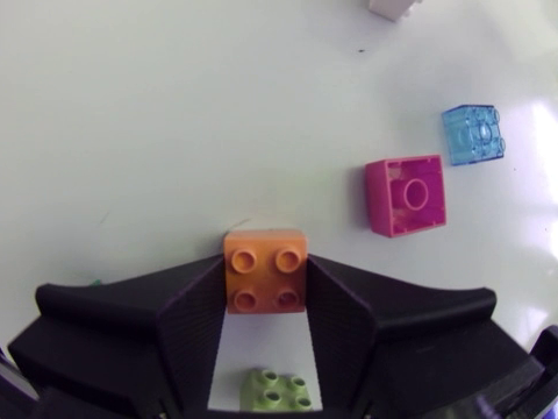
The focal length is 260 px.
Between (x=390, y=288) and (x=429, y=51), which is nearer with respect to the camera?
(x=390, y=288)

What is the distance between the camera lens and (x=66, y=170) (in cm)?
10.5

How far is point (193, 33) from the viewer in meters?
0.107

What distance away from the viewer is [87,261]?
11.0cm

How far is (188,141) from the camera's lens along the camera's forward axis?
111mm

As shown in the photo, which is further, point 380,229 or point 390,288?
point 380,229

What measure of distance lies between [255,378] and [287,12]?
0.618 ft

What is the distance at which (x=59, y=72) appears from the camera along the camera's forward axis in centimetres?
9.9

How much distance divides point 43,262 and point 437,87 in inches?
9.92

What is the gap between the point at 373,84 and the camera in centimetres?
11.7

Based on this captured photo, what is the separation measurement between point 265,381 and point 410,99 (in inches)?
6.34

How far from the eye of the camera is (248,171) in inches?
4.51

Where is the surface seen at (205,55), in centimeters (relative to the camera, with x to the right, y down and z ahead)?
(-3.5, -7.4, 10.8)

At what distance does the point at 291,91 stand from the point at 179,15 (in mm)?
75

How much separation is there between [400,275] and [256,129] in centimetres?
10.3

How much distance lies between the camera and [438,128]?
4.82 inches

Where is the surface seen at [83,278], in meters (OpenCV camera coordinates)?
(-0.104, 0.040, 0.110)

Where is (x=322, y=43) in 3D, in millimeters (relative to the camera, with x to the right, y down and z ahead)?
(23, -83, 113)

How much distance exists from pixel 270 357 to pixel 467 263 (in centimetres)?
12.7

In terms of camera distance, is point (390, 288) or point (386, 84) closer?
point (390, 288)

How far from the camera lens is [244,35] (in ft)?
0.359
